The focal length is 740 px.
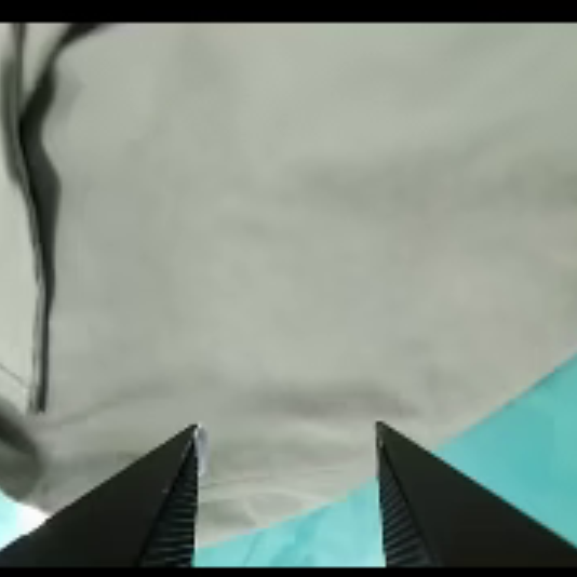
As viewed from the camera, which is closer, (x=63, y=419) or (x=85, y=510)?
(x=85, y=510)

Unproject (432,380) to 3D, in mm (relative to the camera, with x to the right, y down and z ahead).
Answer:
(59, 38, 308)

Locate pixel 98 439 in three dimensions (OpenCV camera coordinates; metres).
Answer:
(-0.107, 0.085, 0.410)

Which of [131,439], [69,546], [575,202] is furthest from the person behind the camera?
[131,439]

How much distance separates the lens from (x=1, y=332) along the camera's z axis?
418 millimetres

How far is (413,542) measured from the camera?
0.129m

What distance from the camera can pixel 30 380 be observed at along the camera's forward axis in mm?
420

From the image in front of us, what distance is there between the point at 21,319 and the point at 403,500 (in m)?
0.316

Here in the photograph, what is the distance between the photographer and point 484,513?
4.84 inches

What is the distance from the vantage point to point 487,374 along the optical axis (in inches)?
11.67

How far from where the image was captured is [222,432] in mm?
364

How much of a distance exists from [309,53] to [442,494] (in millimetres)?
207

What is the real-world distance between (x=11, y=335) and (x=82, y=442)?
74 mm

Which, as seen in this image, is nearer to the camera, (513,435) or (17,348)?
(513,435)

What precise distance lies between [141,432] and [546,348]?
0.703 feet

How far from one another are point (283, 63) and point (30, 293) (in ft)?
0.632

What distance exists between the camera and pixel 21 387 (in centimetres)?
42.5

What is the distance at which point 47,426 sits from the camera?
0.428 m

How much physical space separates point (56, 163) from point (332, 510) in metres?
0.214

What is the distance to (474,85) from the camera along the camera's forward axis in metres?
0.269

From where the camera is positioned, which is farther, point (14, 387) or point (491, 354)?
point (14, 387)

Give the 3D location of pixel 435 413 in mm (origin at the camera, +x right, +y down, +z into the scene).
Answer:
(61, 52, 311)

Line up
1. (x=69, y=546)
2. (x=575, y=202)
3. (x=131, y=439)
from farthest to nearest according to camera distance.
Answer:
1. (x=131, y=439)
2. (x=575, y=202)
3. (x=69, y=546)
